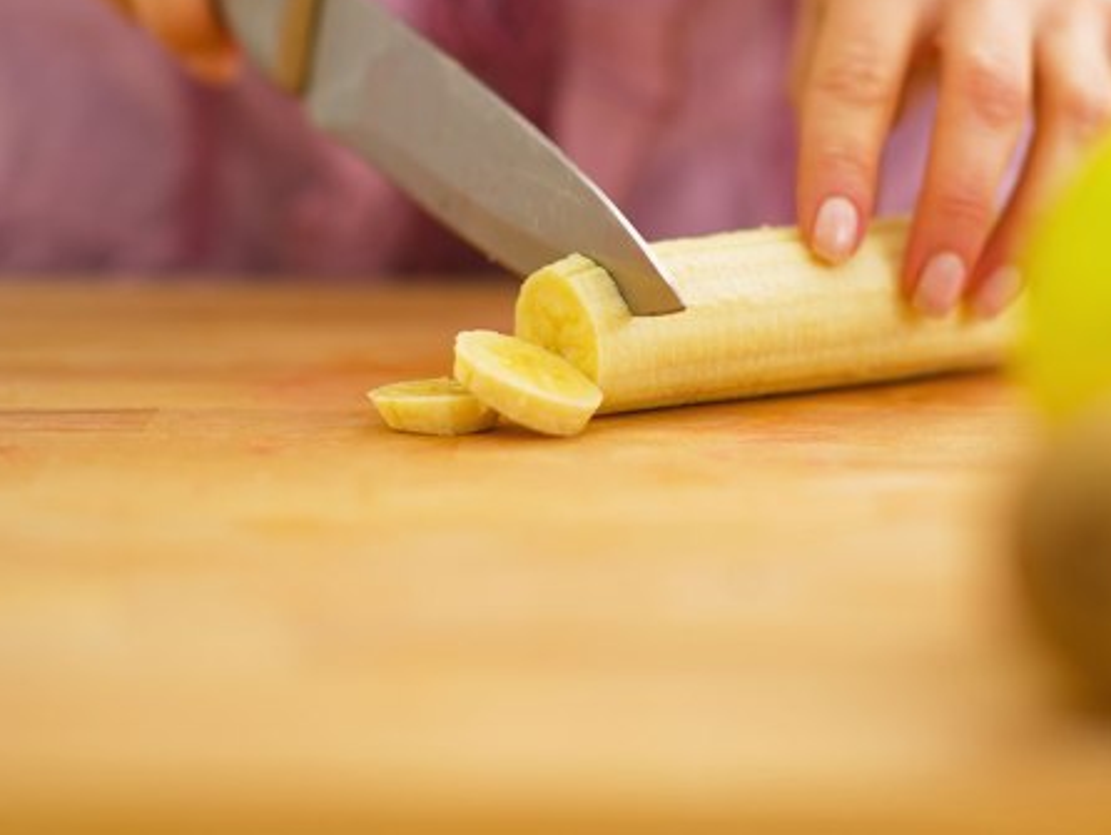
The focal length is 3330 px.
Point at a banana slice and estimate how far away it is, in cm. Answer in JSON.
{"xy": [524, 382], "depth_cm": 72.0}
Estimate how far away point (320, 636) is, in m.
0.574
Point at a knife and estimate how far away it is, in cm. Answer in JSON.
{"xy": [412, 108], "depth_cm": 80.0}
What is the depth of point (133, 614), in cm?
58.8
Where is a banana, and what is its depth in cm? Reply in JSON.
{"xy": [751, 320], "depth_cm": 76.0}
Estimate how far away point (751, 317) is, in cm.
76.0
